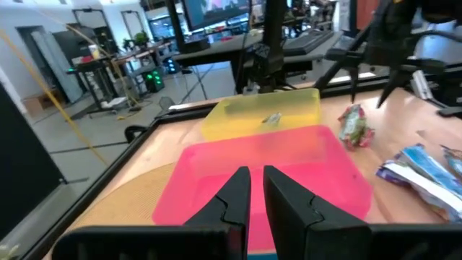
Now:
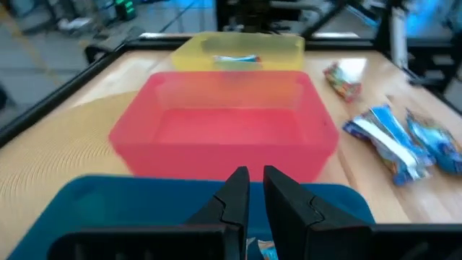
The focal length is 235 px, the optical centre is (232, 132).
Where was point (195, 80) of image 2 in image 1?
[223, 148]
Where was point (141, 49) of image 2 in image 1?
[172, 121]
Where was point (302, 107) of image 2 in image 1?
[329, 159]
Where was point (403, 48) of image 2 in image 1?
[422, 78]
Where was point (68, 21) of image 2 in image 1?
[108, 101]
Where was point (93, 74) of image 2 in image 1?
[132, 153]
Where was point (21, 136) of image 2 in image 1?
[76, 220]
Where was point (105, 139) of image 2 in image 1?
[147, 215]
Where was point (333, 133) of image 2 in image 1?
[364, 185]
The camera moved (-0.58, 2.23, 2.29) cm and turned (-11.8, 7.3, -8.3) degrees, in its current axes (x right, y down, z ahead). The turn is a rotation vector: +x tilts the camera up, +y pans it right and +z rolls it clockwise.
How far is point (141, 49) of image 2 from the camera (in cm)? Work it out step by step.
Match in image 1: (172, 121)
Lens distortion: small
Without the rotation = (172, 121) rotated by (11.8, -7.3, 8.3) degrees = (142, 58)
Parallax in y = 58 − 49 = 9 px, too small to triangulate
Estimated depth ≈ 68.6 cm
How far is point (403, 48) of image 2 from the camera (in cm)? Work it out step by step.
Match in image 1: (422, 78)
Lens distortion: small
Without the rotation = (422, 78) rotated by (11.8, -7.3, 8.3) degrees = (394, 57)
Parallax in x = 394 − 403 = -9 px, too small to triangulate
Estimated depth ≈ 56.9 cm
